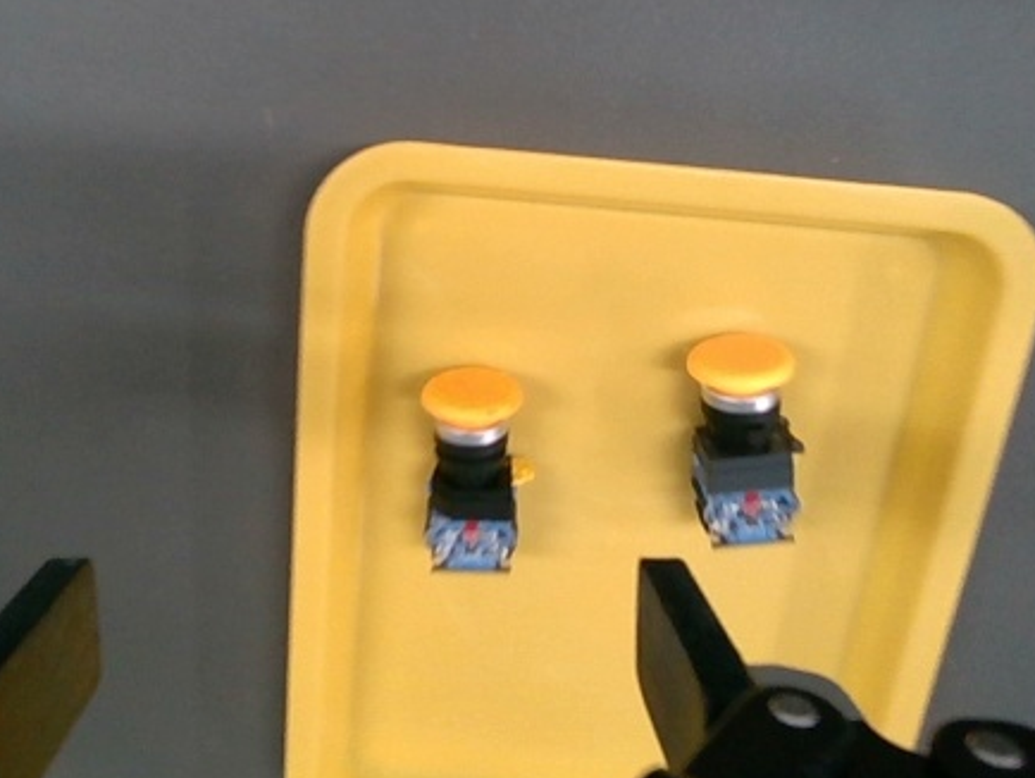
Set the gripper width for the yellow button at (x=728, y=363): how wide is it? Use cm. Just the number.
3.8
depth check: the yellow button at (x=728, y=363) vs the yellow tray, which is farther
yellow tray
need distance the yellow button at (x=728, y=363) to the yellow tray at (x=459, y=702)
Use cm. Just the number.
20.9
